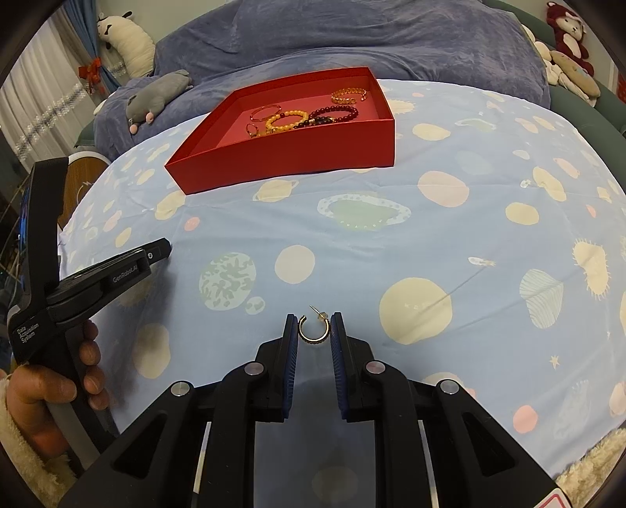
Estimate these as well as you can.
How far would I have to move to get from the spot at pixel x=351, y=338 to the spot at pixel x=131, y=136 in a straight line in millimeters? Roughly is fine. Answer in JSON. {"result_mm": 1379}
How far is it from the spot at pixel x=160, y=250 over to the spot at pixel x=477, y=393 in millimeters? Roughly is fine. Answer in JSON. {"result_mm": 266}
The spot at pixel x=464, y=162 is how far from the camera in millimeters? Roughly is fine. Answer in JSON. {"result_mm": 195}
Which one is more distant from the lens: the spot at pixel x=160, y=250 or the spot at pixel x=351, y=338? Answer in JSON. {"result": "spot at pixel x=160, y=250"}
how much farther is the spot at pixel x=243, y=142 compared to the spot at pixel x=477, y=393
Give it in millimeters. Roughly is fine. Answer in JSON. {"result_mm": 95}
Depth of the spot at pixel x=131, y=136 from the viewer in millimeters? Roughly is fine. Answer in JSON. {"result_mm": 842}
